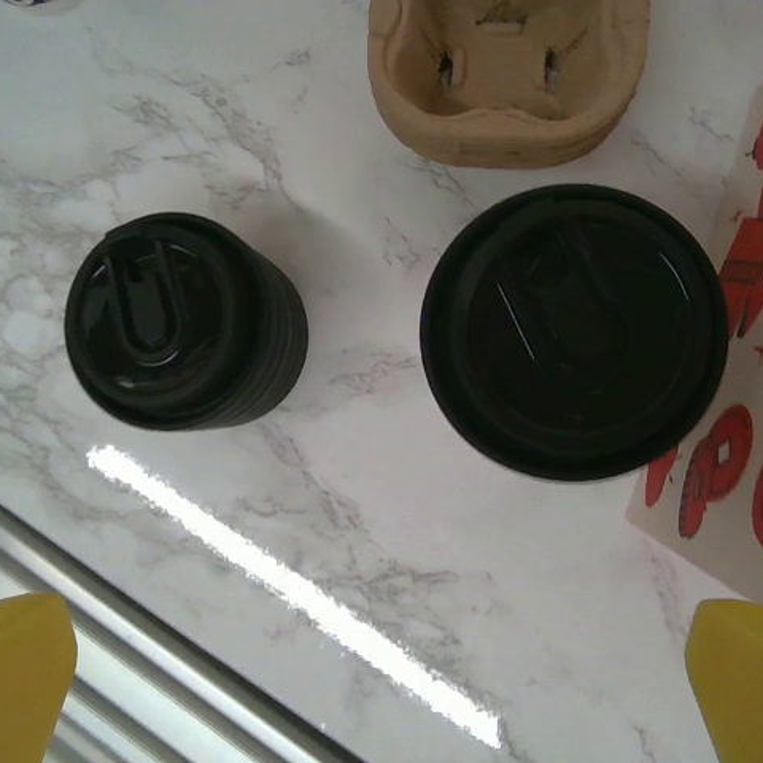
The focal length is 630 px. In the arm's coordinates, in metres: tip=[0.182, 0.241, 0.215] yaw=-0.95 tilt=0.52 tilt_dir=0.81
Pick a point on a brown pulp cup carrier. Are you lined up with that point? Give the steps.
Brown pulp cup carrier: pixel (484, 83)
Going straight down, the gripper lands at: (428, 496)
Offset right in the image ~ 0.027 m
Offset up in the image ~ 0.187 m
Image right, in the arm's axes = (cos(yaw), sin(yaw)) = (cos(-0.95), sin(-0.95)) = (0.582, -0.813)
Image up, in the arm's axes = (-sin(yaw), cos(yaw)) = (0.813, 0.582)
Move = offset right * image right + offset up * image up = 0.027 * (0.582, -0.813) + 0.187 * (0.813, 0.582) = (0.168, 0.087) m
New position = tip + move = (0.182, 0.241) + (0.168, 0.087) = (0.350, 0.328) m
Length of the move = sqrt(0.168**2 + 0.087**2) = 0.189 m
Lined up (within 0.02 m)? 0.189 >= 0.02, so no
